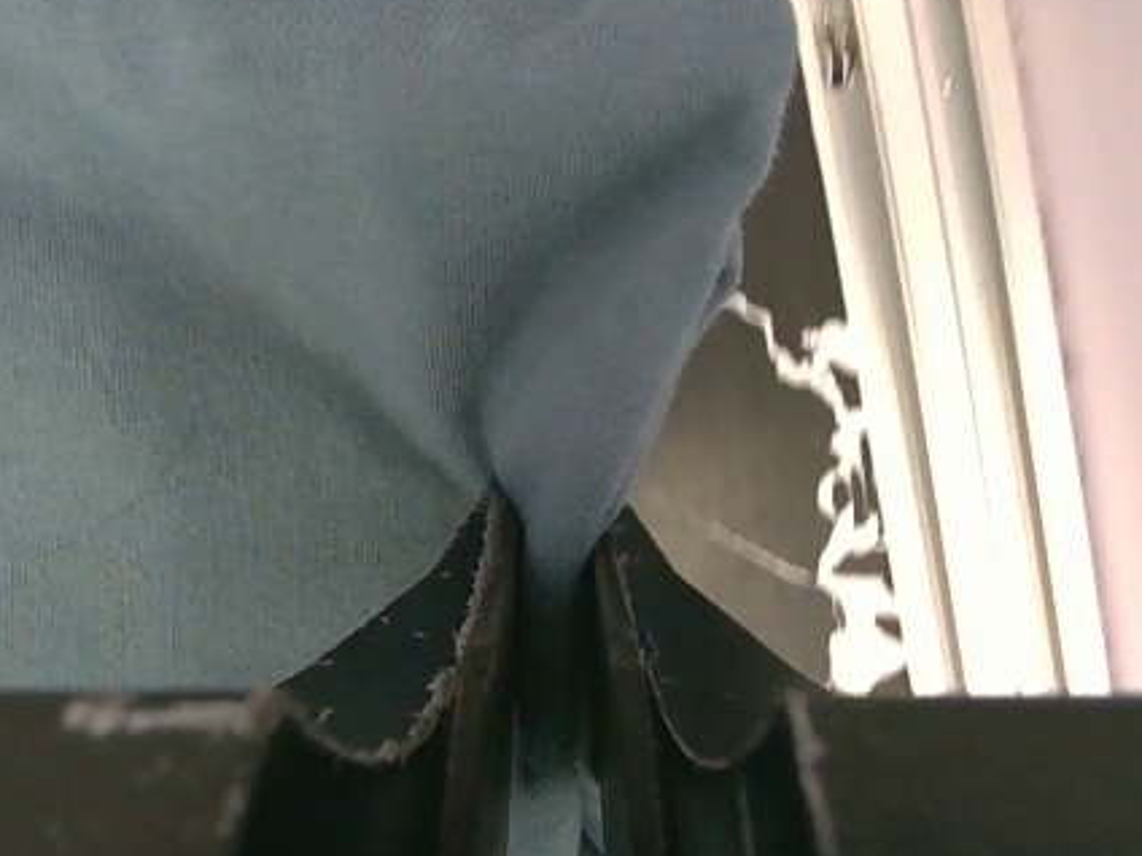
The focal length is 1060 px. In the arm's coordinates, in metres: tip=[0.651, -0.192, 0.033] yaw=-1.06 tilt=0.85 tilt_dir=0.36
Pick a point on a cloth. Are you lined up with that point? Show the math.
Cloth: pixel (149, 273)
Where the gripper would land if it went straight down: (550, 517)
Error right in the picture ≈ -0.054 m
Error up in the picture ≈ 0.035 m
Picture right, in the arm's axes = (cos(yaw), sin(yaw)) = (cos(-1.06), sin(-1.06)) = (0.489, -0.872)
Picture up, in the arm's axes = (-sin(yaw), cos(yaw)) = (0.872, 0.489)
Move = error right × picture right + error up × picture up = -0.054 × (0.489, -0.872) + 0.035 × (0.872, 0.489) = (0.004, 0.064) m
Goal = tip + move = (0.651, -0.192) + (0.004, 0.064) = (0.655, -0.128) m
Distance to move = √(0.004² + 0.064²) = 0.064 m
Lined up (within 0.02 m)? 0.064 ≥ 0.02, so no
